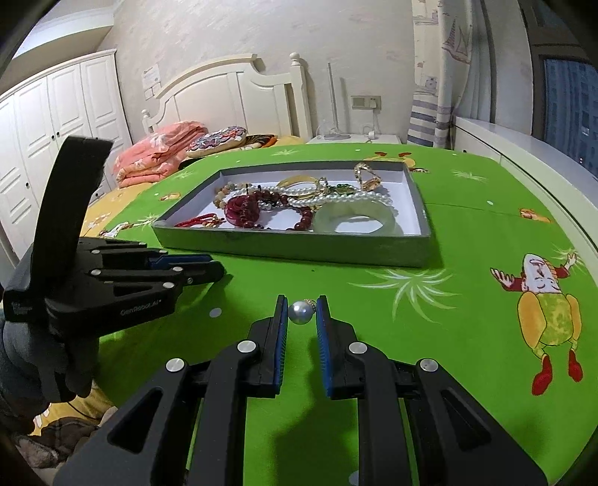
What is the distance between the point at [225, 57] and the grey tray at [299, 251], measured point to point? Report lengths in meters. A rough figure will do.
1.62 m
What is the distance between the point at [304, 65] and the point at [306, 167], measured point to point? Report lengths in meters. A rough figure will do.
1.23 m
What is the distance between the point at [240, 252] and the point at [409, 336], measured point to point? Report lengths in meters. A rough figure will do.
0.16 m
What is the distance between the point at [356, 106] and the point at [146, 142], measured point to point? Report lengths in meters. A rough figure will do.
1.38 m
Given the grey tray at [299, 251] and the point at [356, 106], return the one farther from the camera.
the point at [356, 106]
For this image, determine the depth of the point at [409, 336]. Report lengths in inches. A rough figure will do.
5 in
